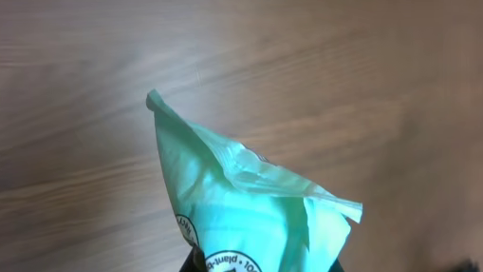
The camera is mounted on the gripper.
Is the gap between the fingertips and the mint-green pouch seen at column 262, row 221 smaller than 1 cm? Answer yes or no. no
